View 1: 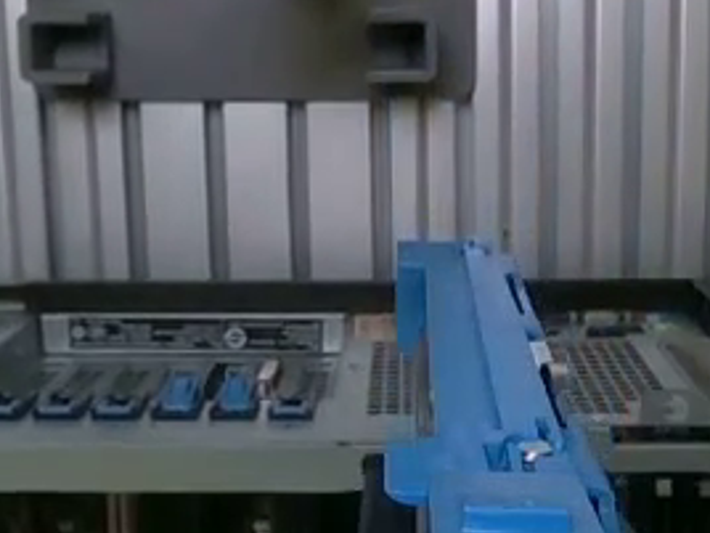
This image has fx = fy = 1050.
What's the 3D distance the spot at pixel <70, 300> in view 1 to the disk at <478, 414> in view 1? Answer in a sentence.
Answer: The spot at pixel <70, 300> in view 1 and the disk at <478, 414> in view 1 sit about 37.6 centimetres from each other.
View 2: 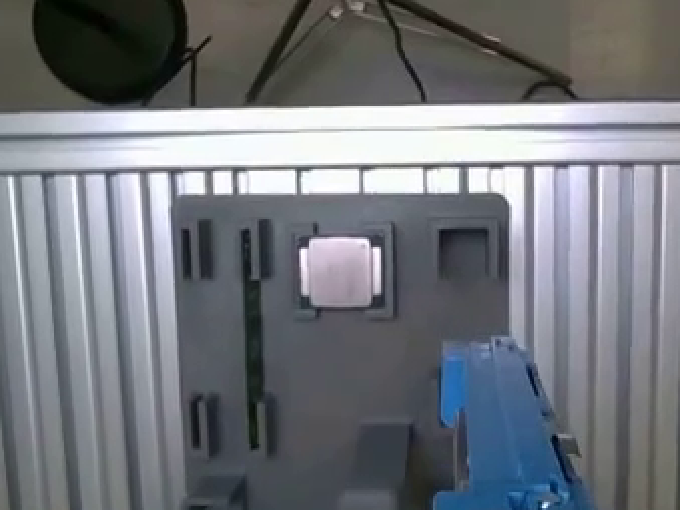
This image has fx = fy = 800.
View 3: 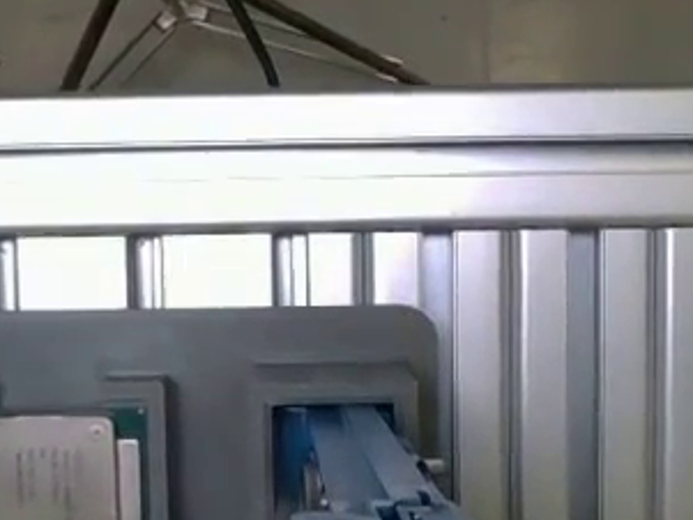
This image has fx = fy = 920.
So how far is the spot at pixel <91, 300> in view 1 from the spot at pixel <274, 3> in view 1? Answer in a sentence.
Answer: The spot at pixel <91, 300> in view 1 and the spot at pixel <274, 3> in view 1 sit about 16.1 centimetres from each other.
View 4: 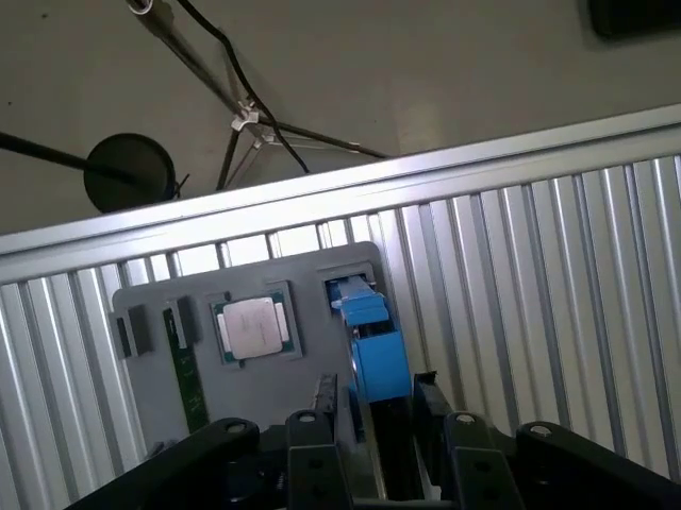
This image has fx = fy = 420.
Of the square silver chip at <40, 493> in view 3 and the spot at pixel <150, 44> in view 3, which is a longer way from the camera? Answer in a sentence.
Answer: Of the pair the square silver chip at <40, 493> in view 3 and the spot at pixel <150, 44> in view 3, the one farther out is the spot at pixel <150, 44> in view 3.
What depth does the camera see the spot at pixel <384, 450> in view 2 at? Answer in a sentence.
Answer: Looking through the camera, the spot at pixel <384, 450> in view 2 is about 43.6 centimetres away.
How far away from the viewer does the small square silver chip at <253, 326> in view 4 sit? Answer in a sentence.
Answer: The distance from the camera to the small square silver chip at <253, 326> in view 4 is 31.0 centimetres.
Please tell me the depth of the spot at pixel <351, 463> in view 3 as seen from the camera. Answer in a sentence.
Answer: The spot at pixel <351, 463> in view 3 has a depth from the camera of 17.4 centimetres.
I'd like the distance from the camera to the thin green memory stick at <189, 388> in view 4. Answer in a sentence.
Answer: The picture puts the thin green memory stick at <189, 388> in view 4 at a depth of 31.0 centimetres.
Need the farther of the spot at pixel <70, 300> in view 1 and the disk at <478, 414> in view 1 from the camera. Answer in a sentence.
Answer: Measured from the camera, the farther of the spot at pixel <70, 300> in view 1 and the disk at <478, 414> in view 1 is the spot at pixel <70, 300> in view 1.
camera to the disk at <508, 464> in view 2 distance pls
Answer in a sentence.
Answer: The camera sees the disk at <508, 464> in view 2 at a depth of 15.0 centimetres.
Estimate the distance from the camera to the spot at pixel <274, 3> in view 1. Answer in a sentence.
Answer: As far as I can tell, the spot at pixel <274, 3> in view 1 is 47.6 centimetres from the camera.
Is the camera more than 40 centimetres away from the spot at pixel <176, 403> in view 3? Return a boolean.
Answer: False
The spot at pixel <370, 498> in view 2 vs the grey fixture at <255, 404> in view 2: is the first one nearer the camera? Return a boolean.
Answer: True
